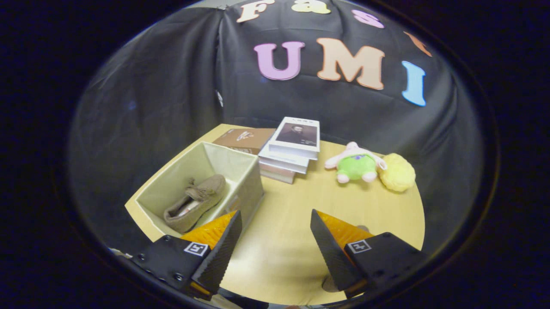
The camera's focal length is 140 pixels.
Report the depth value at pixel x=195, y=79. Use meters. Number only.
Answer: 0.634
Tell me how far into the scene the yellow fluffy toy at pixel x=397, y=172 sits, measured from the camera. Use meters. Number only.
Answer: 0.374
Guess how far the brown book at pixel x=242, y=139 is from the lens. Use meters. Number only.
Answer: 0.585
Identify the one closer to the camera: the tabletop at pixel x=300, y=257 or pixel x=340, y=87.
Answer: tabletop at pixel x=300, y=257
